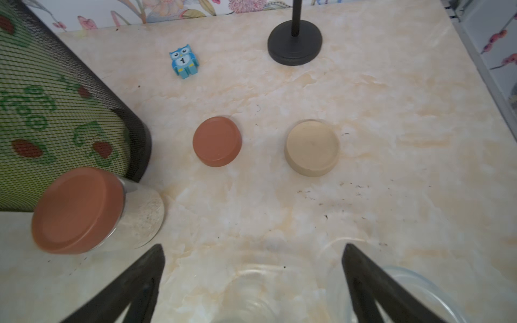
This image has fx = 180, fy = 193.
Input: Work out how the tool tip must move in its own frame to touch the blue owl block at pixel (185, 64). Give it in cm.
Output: It's 14.3 cm left, 7.7 cm up and 35.4 cm forward.
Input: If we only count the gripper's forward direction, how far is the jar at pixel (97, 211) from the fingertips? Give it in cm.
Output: The jar at pixel (97, 211): 7.4 cm.
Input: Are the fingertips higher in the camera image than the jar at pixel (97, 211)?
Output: No.
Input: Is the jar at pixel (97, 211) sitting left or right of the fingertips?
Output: left
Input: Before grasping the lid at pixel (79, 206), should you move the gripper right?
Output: No
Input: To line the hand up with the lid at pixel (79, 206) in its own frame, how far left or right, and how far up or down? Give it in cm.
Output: The in-plane displacement from the gripper axis to the lid at pixel (79, 206) amounts to 17.7 cm left and 3.9 cm down.
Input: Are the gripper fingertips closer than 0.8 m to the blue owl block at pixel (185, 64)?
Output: Yes
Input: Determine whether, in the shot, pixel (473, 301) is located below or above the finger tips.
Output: In the shot, pixel (473, 301) is below the finger tips.
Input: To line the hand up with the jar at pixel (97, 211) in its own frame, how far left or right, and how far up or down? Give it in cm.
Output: Aligning the claw with the jar at pixel (97, 211) in the tool frame takes 15.6 cm left and 4.0 cm down.
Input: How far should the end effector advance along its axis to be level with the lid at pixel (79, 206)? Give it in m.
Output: Close to 0.078 m.
